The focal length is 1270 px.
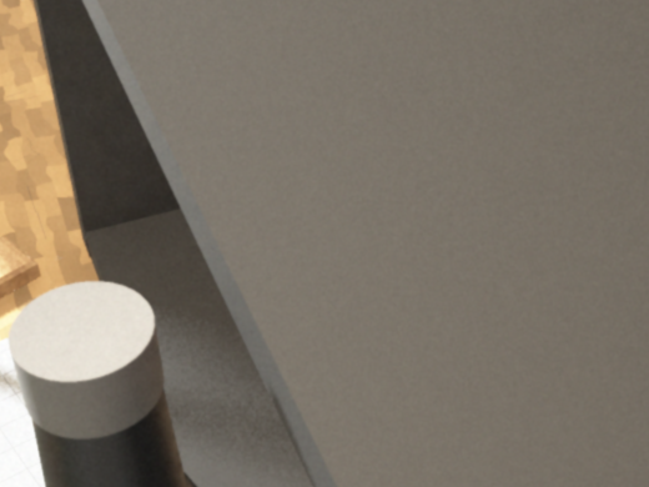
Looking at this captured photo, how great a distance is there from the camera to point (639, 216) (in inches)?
11.13

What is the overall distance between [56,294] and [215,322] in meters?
0.309

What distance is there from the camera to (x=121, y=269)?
2.008ft

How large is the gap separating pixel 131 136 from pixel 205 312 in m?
0.094

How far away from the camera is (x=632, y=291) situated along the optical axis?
10.38 inches

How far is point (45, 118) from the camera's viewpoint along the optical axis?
2.440 ft

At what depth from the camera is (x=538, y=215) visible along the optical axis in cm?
28.4

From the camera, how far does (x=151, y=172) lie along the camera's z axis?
0.627m

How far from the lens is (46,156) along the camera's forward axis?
71.4cm

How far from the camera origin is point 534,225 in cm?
28.2

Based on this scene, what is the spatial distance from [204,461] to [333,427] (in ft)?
0.949

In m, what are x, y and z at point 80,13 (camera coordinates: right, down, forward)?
(-0.107, -0.101, 0.563)

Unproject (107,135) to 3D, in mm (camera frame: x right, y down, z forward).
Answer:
(-103, -51, 605)

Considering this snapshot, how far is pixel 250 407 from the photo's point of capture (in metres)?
0.539

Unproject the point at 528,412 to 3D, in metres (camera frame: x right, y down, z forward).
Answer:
(0.039, 0.032, 0.239)
